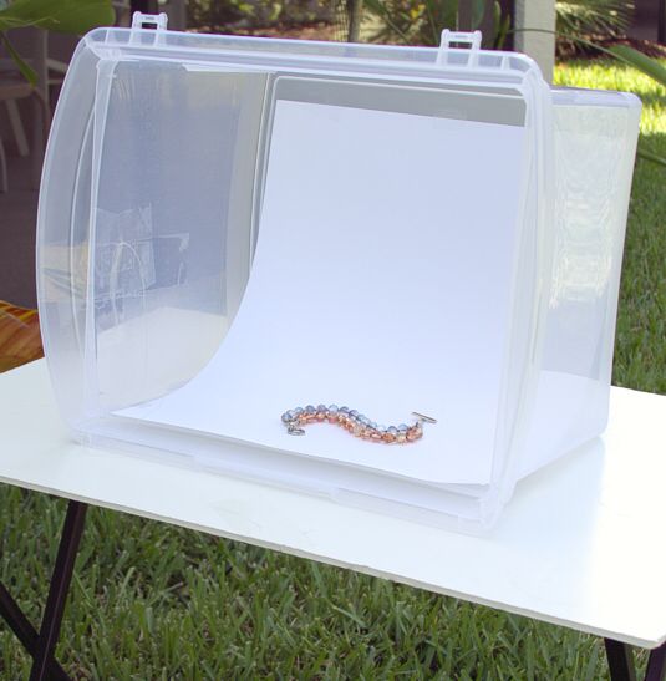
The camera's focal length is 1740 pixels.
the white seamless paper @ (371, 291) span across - 0.41 meters
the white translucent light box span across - 0.65 meters
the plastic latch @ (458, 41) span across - 0.04 meters
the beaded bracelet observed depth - 1.90 meters
